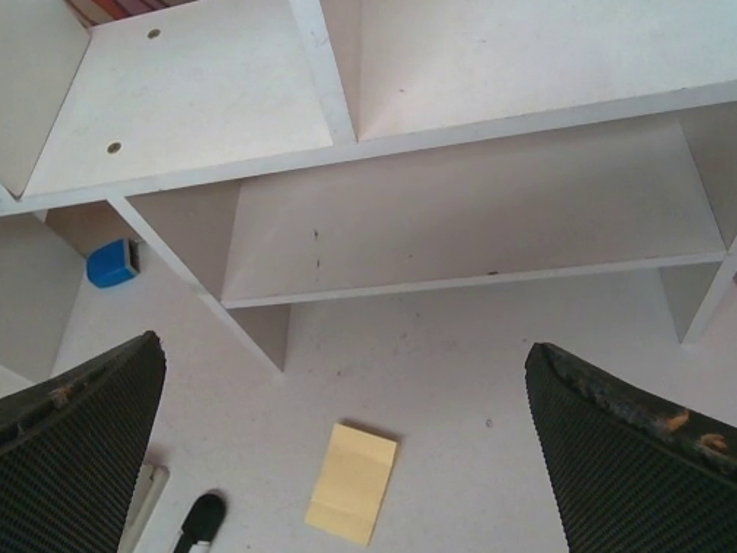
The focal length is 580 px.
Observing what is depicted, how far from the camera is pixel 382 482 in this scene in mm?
420

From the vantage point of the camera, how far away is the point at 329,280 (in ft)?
1.251

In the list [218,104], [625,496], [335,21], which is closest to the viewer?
[625,496]

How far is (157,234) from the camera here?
325 mm

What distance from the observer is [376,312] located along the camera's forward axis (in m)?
0.502

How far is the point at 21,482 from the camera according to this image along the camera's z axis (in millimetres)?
84

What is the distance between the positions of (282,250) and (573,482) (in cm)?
30.6

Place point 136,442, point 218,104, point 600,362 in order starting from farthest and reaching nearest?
point 600,362 → point 218,104 → point 136,442

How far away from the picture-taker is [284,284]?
0.388 meters

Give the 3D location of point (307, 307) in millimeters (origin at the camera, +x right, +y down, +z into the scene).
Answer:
(-55, 28, 520)

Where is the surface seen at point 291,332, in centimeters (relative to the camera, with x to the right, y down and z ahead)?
(-6.8, 5.0, 51.1)

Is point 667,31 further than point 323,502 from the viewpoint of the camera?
No

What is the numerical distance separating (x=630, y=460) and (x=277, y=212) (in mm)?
353

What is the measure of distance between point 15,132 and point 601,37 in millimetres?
296

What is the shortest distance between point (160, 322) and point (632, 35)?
1.508ft

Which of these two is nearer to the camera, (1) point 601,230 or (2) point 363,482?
(1) point 601,230

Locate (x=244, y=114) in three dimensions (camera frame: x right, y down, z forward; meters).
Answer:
(-0.062, -0.081, 0.291)

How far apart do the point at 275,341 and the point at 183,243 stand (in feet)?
0.508

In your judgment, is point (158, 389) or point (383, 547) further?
point (383, 547)

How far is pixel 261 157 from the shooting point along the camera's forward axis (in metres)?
0.272

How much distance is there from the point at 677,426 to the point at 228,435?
430mm

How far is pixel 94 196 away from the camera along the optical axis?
0.980ft

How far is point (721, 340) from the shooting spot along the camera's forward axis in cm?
42.3
